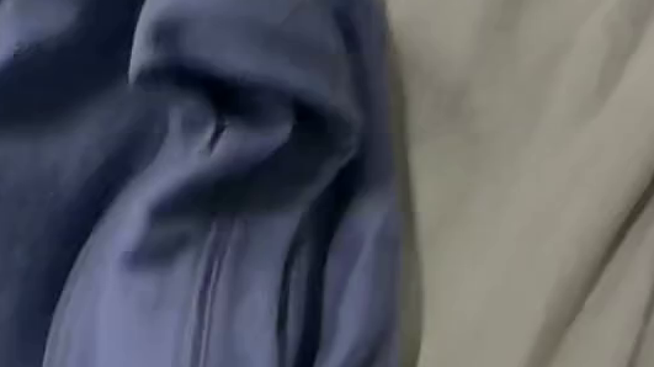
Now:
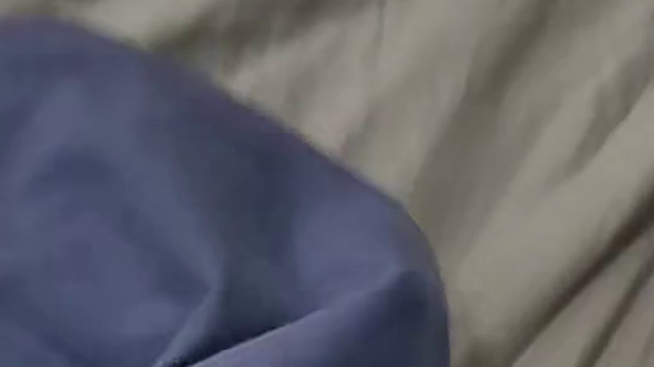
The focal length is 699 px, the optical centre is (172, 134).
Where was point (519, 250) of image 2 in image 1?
[563, 184]
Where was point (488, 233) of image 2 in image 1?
[529, 167]
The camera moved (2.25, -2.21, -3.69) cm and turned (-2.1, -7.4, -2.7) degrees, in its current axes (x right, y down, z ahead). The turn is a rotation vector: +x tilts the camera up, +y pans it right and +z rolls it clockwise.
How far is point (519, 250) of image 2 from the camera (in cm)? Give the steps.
In image 1: (563, 184)
Lens distortion: too large to triangulate
Depth: about 19.5 cm
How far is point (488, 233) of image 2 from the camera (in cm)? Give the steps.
In image 1: (529, 167)
Lens distortion: too large to triangulate
Depth: about 19.8 cm
